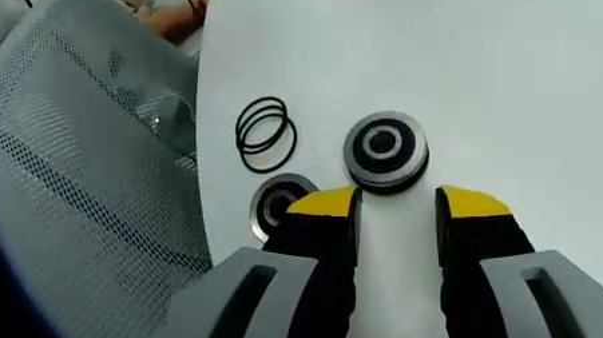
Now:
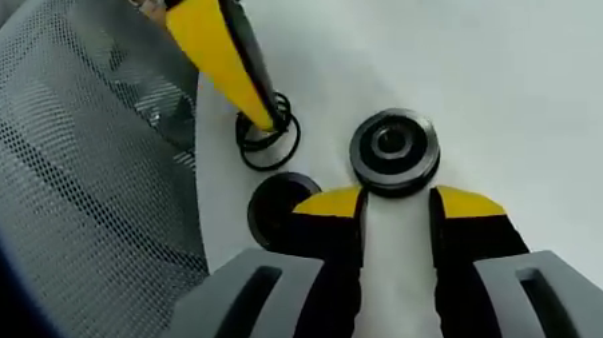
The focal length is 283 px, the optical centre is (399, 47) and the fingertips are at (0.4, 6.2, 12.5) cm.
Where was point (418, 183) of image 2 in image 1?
[408, 181]
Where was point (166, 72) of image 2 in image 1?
[165, 79]
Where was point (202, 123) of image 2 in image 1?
[202, 128]
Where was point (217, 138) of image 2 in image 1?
[217, 142]
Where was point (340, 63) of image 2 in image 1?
[334, 65]
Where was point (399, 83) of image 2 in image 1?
[390, 85]
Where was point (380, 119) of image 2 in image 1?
[371, 121]
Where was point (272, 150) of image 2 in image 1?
[270, 152]
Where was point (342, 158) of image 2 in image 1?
[338, 158]
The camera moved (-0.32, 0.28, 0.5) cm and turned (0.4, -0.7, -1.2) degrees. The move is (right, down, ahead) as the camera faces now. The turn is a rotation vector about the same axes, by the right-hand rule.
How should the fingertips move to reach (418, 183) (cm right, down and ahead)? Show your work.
Match in image 1: (408, 181)
Lens distortion: small
Without the rotation = (408, 181) rotated by (-0.4, 0.7, 1.2) degrees = (409, 184)
Parallax in x = 409 − 418 = -9 px, too small to triangulate
Depth ≈ 11.9 cm
Right of the camera ≈ 0.8 cm
Down from the camera ≈ 6.2 cm
Offset = (right, down, depth) − fingertips = (0.8, 6.2, 11.9) − (0.4, 6.2, 12.5) = (0.4, 0.0, -0.6) cm
Between the fingers? yes
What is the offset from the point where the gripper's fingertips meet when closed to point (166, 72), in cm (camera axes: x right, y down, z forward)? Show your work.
Match in image 1: (165, 79)
Lens distortion: too large to triangulate
Depth ≈ 20.5 cm
Right of the camera ≈ -22.7 cm
Down from the camera ≈ 2.4 cm
Offset = (right, down, depth) − fingertips = (-22.7, 2.4, 20.5) − (0.4, 6.2, 12.5) = (-23.1, -3.8, 8.0) cm
Between the fingers? no
